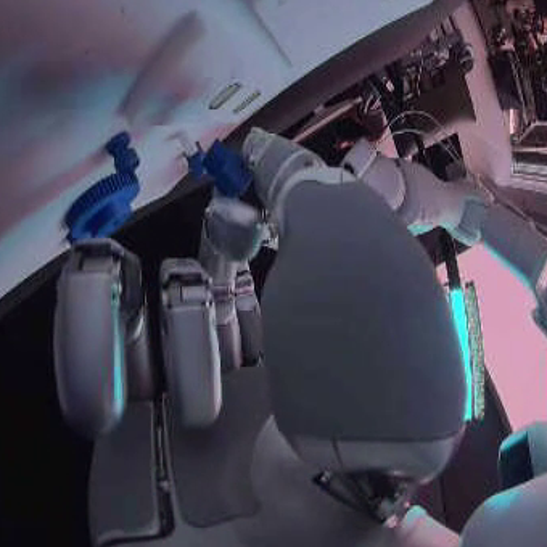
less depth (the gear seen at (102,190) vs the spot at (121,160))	the spot at (121,160)
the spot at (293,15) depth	6.8 cm
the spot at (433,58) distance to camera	79.5 cm
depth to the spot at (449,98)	81.3 cm
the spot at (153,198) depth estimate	25.8 cm
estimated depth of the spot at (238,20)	6.5 cm
